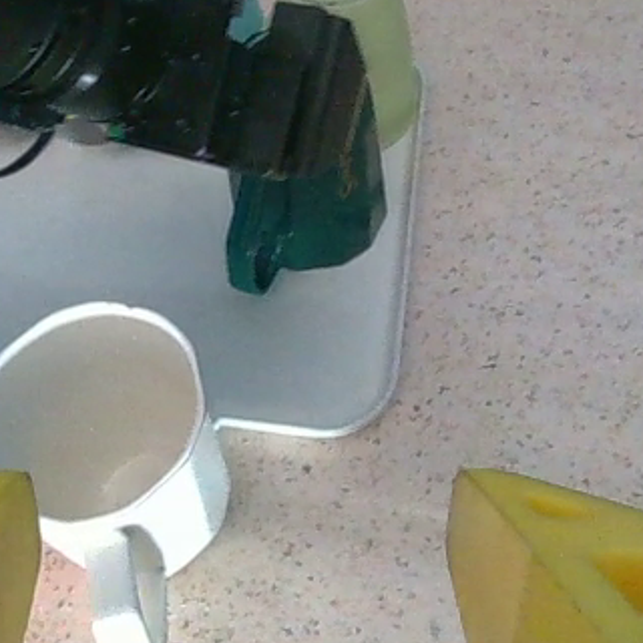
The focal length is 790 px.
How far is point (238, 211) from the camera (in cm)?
37.3
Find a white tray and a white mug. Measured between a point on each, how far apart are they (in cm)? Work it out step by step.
White tray: pixel (113, 222), depth ≈ 46.9 cm
White mug: pixel (91, 406), depth ≈ 33.2 cm
Difference across the image ≈ 7.8 cm
Depth difference = 46.9 − 33.2 = 13.7 cm
Straight-line distance = √(difference across the image² + depth difference²) = √(7.8² + 13.7²) = 15.8 cm
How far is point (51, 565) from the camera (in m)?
0.35
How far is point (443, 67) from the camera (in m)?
0.51
